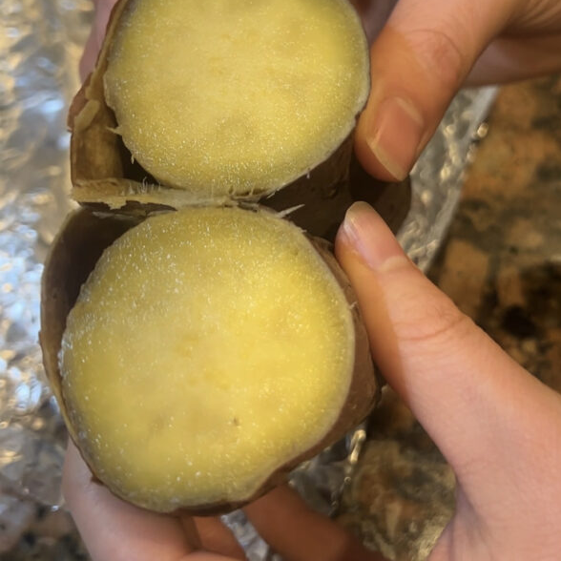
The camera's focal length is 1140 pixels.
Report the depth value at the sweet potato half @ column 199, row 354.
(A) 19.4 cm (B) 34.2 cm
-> (A) 19.4 cm
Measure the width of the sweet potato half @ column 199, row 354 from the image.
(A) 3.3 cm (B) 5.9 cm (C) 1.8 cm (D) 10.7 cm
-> (B) 5.9 cm
